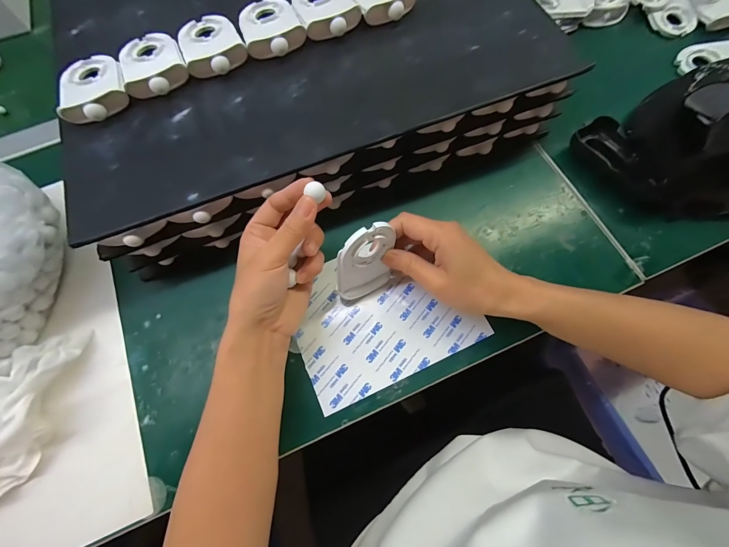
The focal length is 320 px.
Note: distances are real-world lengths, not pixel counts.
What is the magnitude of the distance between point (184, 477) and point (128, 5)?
0.490 meters

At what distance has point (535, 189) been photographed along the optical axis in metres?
0.357

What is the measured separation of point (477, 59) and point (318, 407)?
0.360 metres

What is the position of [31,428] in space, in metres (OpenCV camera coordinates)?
(-0.281, 0.130, 0.267)

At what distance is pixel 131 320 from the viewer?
0.322 metres

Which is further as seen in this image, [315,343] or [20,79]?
[20,79]

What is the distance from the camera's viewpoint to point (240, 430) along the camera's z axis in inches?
9.25

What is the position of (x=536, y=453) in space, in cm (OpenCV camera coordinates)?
(18.2, 19.1, 33.5)

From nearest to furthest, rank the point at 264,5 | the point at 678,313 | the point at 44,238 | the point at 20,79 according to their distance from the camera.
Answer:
the point at 678,313 → the point at 44,238 → the point at 264,5 → the point at 20,79

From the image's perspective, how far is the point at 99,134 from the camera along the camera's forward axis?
11.63 inches

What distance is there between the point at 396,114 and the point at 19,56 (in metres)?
0.619

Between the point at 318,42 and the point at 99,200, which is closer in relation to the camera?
the point at 99,200

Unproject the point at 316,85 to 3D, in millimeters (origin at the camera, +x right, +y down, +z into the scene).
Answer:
(-46, -180, 302)

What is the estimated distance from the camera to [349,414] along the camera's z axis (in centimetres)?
28.1

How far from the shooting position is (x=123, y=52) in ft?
1.057

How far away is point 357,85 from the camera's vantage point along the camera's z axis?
29.6 centimetres

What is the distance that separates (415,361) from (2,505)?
1.205 ft

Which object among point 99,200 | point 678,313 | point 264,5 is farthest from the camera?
point 264,5

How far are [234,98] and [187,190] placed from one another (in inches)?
4.17

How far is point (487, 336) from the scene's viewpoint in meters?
0.299

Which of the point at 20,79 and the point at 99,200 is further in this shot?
the point at 20,79

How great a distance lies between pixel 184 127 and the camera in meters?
0.294

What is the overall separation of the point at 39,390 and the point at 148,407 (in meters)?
0.090
